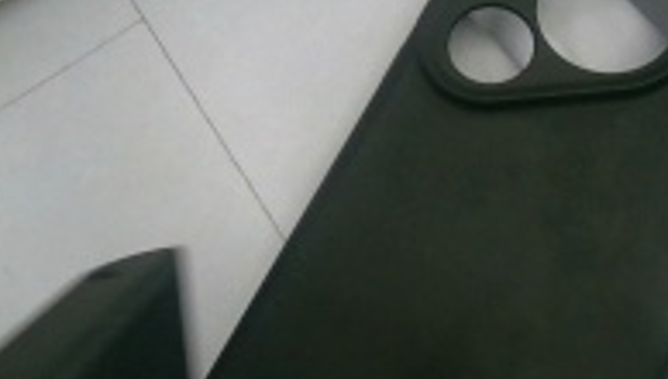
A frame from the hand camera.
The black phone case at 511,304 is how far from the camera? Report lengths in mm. 138 millimetres
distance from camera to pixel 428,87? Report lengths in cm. 15.6 centimetres
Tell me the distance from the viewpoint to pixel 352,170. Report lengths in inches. 6.0 inches
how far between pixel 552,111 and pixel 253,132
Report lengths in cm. 6.6 centimetres
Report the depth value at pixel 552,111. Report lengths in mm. 149 millimetres
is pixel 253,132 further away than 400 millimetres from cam no
